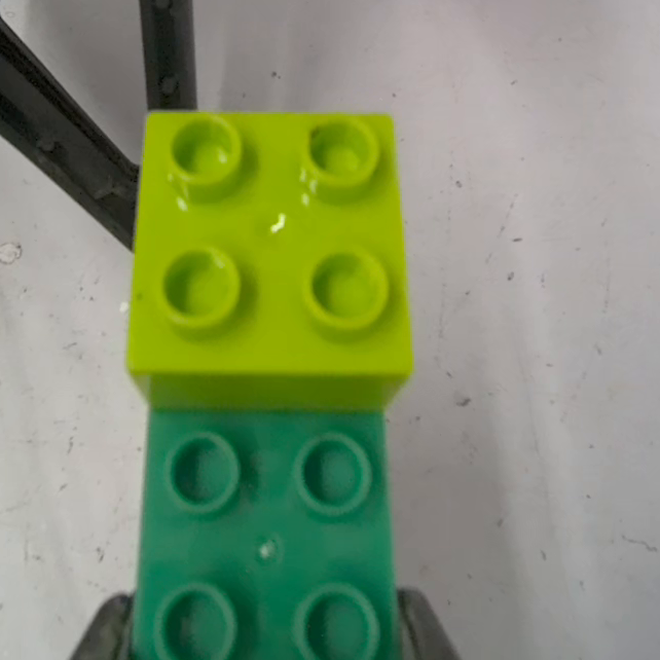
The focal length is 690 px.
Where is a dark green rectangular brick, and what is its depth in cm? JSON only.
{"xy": [269, 537], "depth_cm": 7.7}
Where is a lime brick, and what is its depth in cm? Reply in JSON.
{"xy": [269, 292], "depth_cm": 7.7}
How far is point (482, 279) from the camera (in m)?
0.187
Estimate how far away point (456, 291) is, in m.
0.185
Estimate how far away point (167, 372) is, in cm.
7.4
